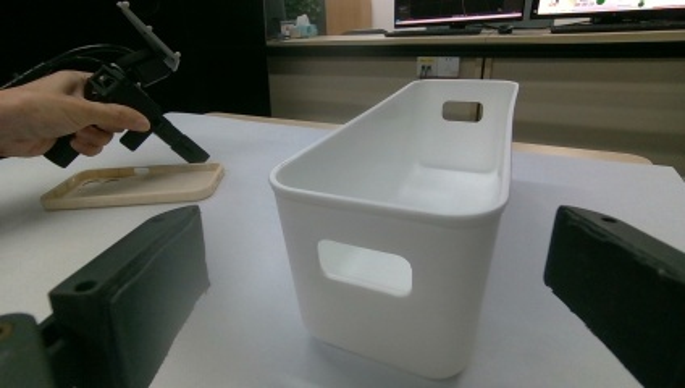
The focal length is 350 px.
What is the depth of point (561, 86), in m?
1.308
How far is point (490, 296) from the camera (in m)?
0.220
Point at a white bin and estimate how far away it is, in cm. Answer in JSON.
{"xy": [404, 210], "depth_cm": 12.2}
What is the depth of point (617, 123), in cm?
127.8
